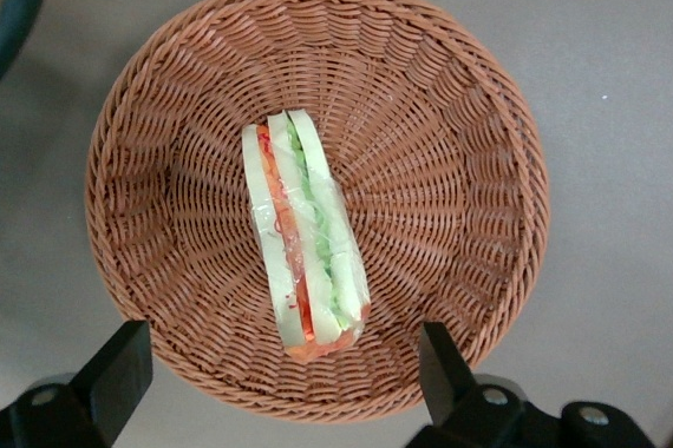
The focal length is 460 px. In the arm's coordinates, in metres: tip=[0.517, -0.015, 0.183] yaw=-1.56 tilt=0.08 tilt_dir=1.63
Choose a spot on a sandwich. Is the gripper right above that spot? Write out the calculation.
Sandwich: pixel (308, 245)
Where the gripper would land: (310, 256)
Gap right in the image ≈ -0.001 m
Gap up in the image ≈ 0.004 m
Image right, in the arm's axes = (cos(yaw), sin(yaw)) = (cos(-1.56), sin(-1.56)) = (0.011, -1.000)
Image up, in the arm's axes = (-sin(yaw), cos(yaw)) = (1.000, 0.011)
Move = gap right × image right + gap up × image up = -0.001 × (0.011, -1.000) + 0.004 × (1.000, 0.011) = (0.004, 0.001) m
New position = tip + move = (0.517, -0.015) + (0.004, 0.001) = (0.521, -0.014) m
Distance to move = √(0.004² + 0.001²) = 0.004 m
Lined up (within 0.02 m)? 0.004 < 0.02, so yes
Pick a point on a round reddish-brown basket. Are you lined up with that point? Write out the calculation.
Round reddish-brown basket: pixel (426, 127)
Where the gripper would land: (310, 256)
Gap right in the image ≈ 0.072 m
Gap up in the image ≈ 0.062 m
Image right, in the arm's axes = (cos(yaw), sin(yaw)) = (cos(-1.56), sin(-1.56)) = (0.011, -1.000)
Image up, in the arm's axes = (-sin(yaw), cos(yaw)) = (1.000, 0.011)
Move = gap right × image right + gap up × image up = 0.072 × (0.011, -1.000) + 0.062 × (1.000, 0.011) = (0.063, -0.071) m
New position = tip + move = (0.517, -0.015) + (0.063, -0.071) = (0.580, -0.086) m
Distance to move = √(0.063² + (-0.071)²) = 0.095 m
Lined up (within 0.02 m)? 0.095 ≥ 0.02, so no
